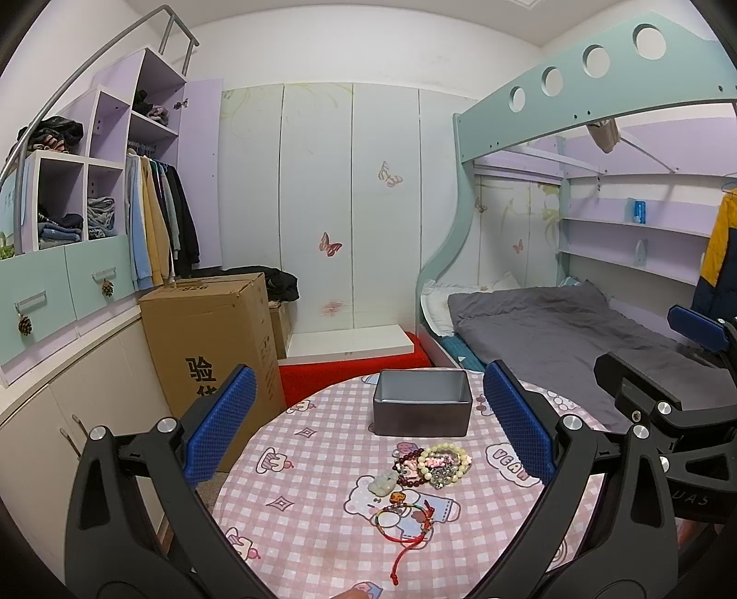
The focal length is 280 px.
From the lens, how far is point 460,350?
47.62 inches

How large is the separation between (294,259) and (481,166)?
1.220 m

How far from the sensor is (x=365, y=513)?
0.804ft

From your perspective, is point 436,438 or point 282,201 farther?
point 282,201

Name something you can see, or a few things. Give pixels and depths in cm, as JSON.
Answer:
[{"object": "grey box", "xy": [421, 410], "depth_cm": 36.5}]

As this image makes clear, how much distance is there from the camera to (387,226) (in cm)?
155.3

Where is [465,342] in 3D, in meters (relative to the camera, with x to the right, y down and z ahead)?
(0.443, 0.276, 1.270)

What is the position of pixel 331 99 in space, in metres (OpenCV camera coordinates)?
(-0.219, -1.033, 1.350)

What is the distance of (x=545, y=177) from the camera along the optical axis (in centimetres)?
160.0

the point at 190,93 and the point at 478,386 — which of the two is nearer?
the point at 478,386

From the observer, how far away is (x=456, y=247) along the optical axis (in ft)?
5.280

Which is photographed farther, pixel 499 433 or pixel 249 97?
pixel 249 97

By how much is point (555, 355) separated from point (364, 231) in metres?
1.129

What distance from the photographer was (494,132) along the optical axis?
110.9cm

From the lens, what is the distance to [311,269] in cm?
153.9

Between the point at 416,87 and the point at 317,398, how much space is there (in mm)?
1705

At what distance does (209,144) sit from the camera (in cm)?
123.0

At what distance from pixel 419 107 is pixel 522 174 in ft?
2.563
